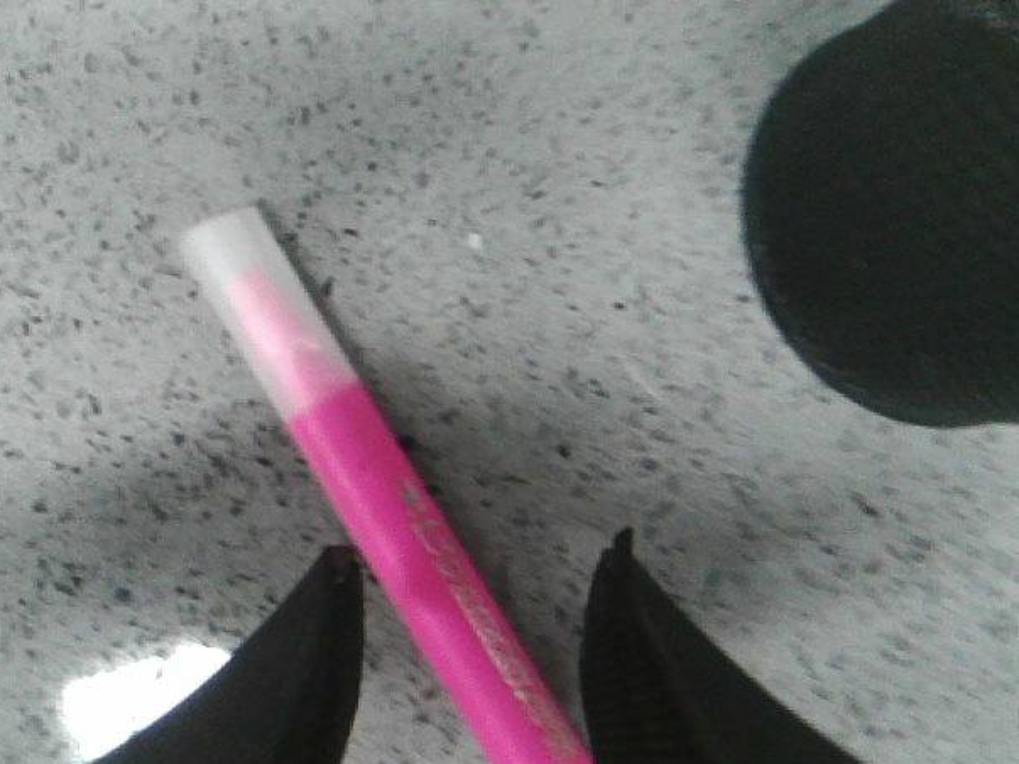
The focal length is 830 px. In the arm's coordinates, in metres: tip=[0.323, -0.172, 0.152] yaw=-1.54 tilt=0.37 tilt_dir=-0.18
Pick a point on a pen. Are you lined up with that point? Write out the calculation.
Pen: at (394, 541)
Spot straight below the gripper: (459, 564)
Gap right in the picture ≈ -0.012 m
Gap up in the picture ≈ 0.004 m
Picture right, in the arm's axes = (cos(yaw), sin(yaw)) = (cos(-1.54), sin(-1.54)) = (0.031, -1.000)
Picture up, in the arm's axes = (-sin(yaw), cos(yaw)) = (1.000, 0.031)
Move = gap right × picture right + gap up × picture up = -0.012 × (0.031, -1.000) + 0.004 × (1.000, 0.031) = (0.004, 0.012) m
Goal = tip + move = (0.323, -0.172) + (0.004, 0.012) = (0.327, -0.160) m
Length of the move = √(0.004² + 0.012²) = 0.013 m
Lined up (within 0.02 m)? 0.013 < 0.02, so yes
